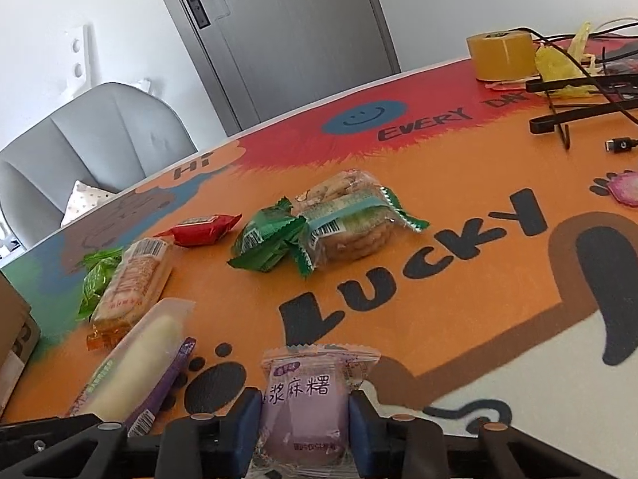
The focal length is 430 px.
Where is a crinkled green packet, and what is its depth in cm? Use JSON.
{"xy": [269, 237], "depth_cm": 25.6}
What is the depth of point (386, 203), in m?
0.251
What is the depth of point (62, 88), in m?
1.573
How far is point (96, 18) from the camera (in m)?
1.428
